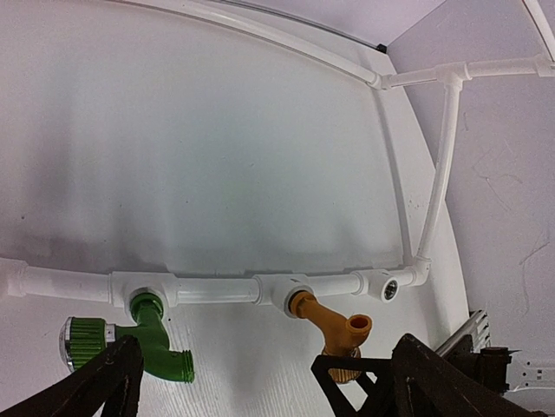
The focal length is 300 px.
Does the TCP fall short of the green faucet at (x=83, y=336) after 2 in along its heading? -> no
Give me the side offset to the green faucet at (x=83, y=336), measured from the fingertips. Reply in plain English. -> Lining my fingers up with the green faucet at (x=83, y=336) takes a sideways move of 0.108 m left.
